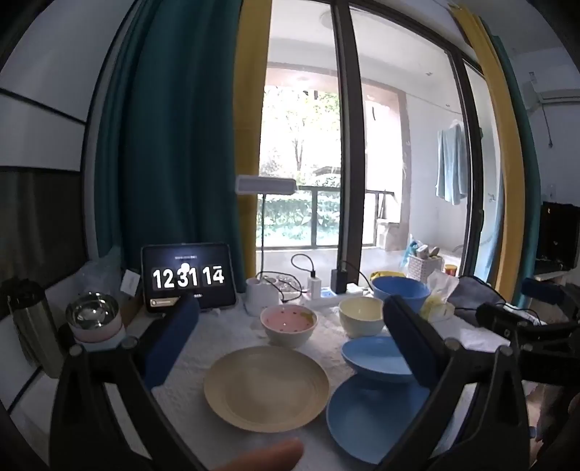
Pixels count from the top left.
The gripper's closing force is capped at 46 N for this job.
### Between the pink-lined bowl seen at (288,324) and the beige plate seen at (266,388), how far is it? Answer in a sentence.
In the real scene, the beige plate seen at (266,388) and the pink-lined bowl seen at (288,324) are separated by 0.188 meters, point to point.

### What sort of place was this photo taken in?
It was taken indoors, at a pale tabletop in front of a window with long curtains.

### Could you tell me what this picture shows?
Dark robot arms or grippers reach in over a table of bowls and plates, with a digital clock and a curtained window behind.

### distance camera the spot at (248,160)
Answer in a sentence.
The camera sees the spot at (248,160) at a depth of 0.558 meters.

### depth of the pink-lined bowl seen at (288,324) relative to the spot at (392,349), how much more
Answer in a sentence.
The extra depth of the pink-lined bowl seen at (288,324) over the spot at (392,349) is 0.125 meters.

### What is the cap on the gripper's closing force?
The closing force is capped at 46 N.

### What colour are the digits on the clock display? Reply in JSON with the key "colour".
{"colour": "white"}

### From this vantage point, how far off is the beige plate seen at (266,388)? Answer in a sentence.
The z-distance from the camera to the beige plate seen at (266,388) is 0.296 meters.

